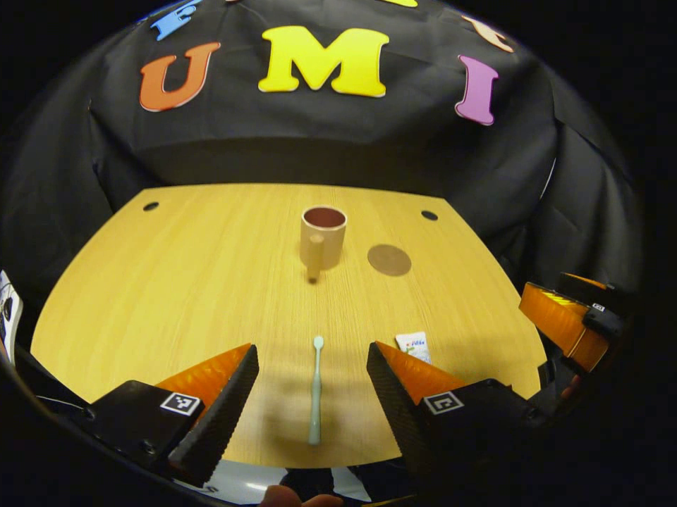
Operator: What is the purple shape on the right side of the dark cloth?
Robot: A letter I.
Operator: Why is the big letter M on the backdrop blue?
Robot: It isn't blue; the M is yellow.
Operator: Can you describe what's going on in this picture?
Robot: A gripper with black and orange jaws is held over a light wooden table with a few items on it, including a mug, a thin stick-like item and a small white packet. Behind the table hangs dark fabric decorated with large colorful letters.
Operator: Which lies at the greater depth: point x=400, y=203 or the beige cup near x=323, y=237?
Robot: point x=400, y=203
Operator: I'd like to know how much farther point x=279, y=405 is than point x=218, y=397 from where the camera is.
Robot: 13.3 centimeters
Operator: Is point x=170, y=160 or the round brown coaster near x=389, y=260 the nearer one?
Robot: the round brown coaster near x=389, y=260
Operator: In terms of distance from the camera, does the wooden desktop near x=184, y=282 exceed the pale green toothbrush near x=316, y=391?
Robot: yes
